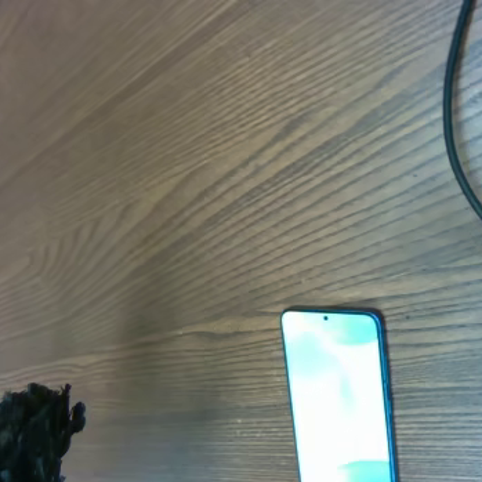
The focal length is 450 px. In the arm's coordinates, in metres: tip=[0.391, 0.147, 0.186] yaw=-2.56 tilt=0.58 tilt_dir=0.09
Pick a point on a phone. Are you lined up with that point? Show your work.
Phone: pixel (334, 337)
Spot straight below the gripper: (455, 259)
Error right in the picture ≈ -0.073 m
Error up in the picture ≈ -0.060 m
Picture right, in the arm's axes = (cos(yaw), sin(yaw)) = (cos(-2.56), sin(-2.56)) = (-0.836, -0.549)
Picture up, in the arm's axes = (-sin(yaw), cos(yaw)) = (0.549, -0.836)
Move = error right × picture right + error up × picture up = -0.073 × (-0.836, -0.549) + (-0.060) × (0.549, -0.836) = (0.028, 0.090) m
Goal = tip + move = (0.391, 0.147) + (0.028, 0.090) = (0.419, 0.237) m
Distance to move = √(0.028² + 0.090²) = 0.094 m
Lined up (within 0.02 m)? 0.094 ≥ 0.02, so no
